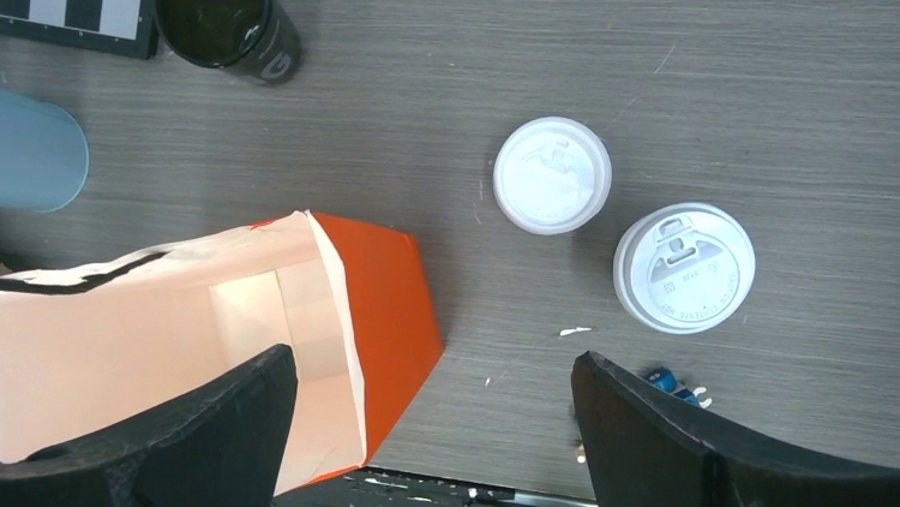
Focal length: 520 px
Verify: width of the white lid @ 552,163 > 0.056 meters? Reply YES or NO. YES
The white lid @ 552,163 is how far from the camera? 41.5 centimeters
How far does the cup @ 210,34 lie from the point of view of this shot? 40.4 centimeters
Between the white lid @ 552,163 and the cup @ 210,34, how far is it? 28.8 centimeters
